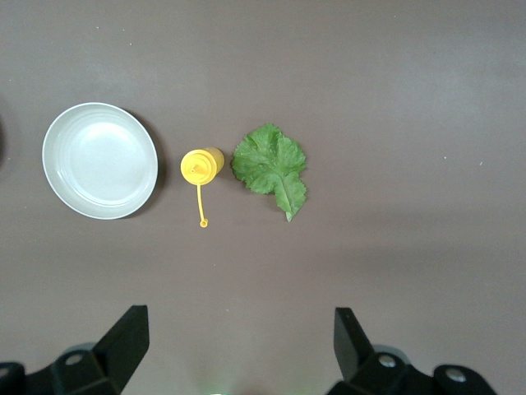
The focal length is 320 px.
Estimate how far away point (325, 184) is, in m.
0.566
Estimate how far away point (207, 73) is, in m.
0.532
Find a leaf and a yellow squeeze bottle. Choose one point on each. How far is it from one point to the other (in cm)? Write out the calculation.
Leaf: pixel (269, 160), depth ≈ 54.5 cm
Yellow squeeze bottle: pixel (201, 164), depth ≈ 40.9 cm
Offset in the image plane ≈ 9.1 cm
Depth offset = 54.5 - 40.9 = 13.6 cm
Straight-line distance = sqrt(offset in the image plane^2 + depth offset^2) = sqrt(9.1^2 + 13.6^2) = 16.4 cm
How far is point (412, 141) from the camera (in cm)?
54.9
